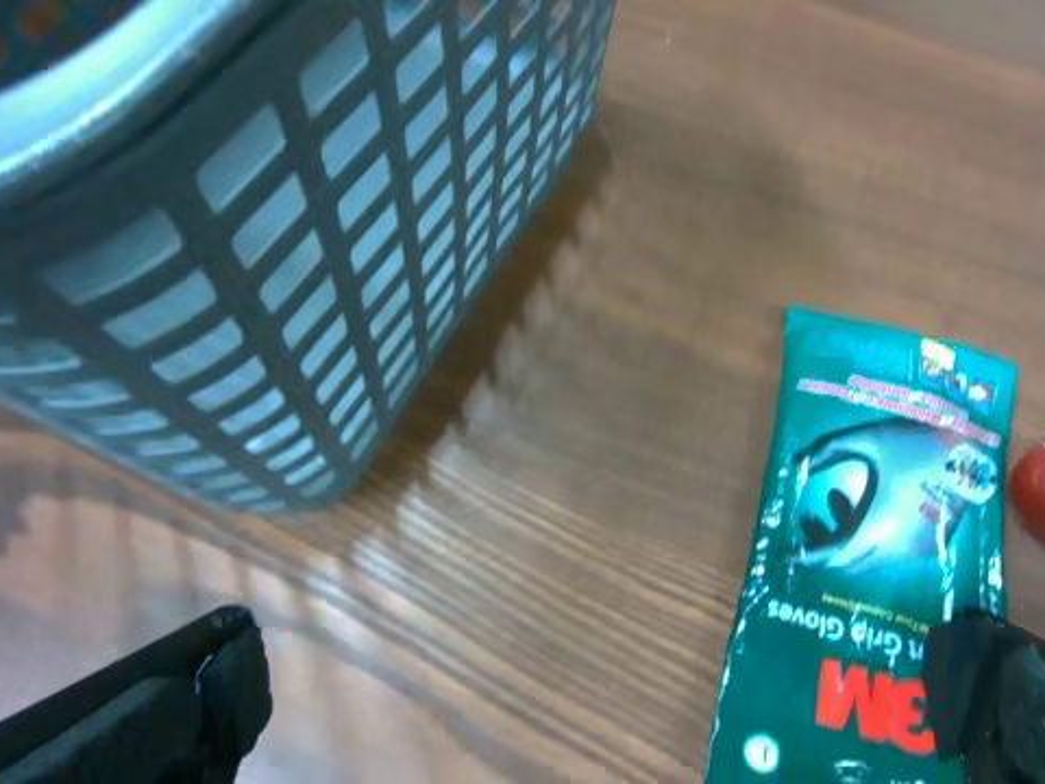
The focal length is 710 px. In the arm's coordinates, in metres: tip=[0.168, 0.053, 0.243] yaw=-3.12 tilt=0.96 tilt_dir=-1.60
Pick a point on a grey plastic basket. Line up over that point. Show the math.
Grey plastic basket: pixel (220, 214)
Spot straight below the gripper: (562, 738)
Error right in the image ≈ -0.088 m
Error up in the image ≈ 0.099 m
Image right, in the arm's axes = (cos(yaw), sin(yaw)) = (cos(-3.12), sin(-3.12)) = (-1.000, -0.022)
Image up, in the arm's axes = (-sin(yaw), cos(yaw)) = (0.022, -1.000)
Move = error right · image right + error up · image up = -0.088 · (-1.000, -0.022) + 0.099 · (0.022, -1.000) = (0.090, -0.097) m
Target = tip + move = (0.168, 0.053) + (0.090, -0.097) = (0.258, -0.044) m
Length of the move = √(0.090² + (-0.097)²) = 0.132 m
Lined up to begin with (within 0.02 m)? 0.132 ≥ 0.02, so no
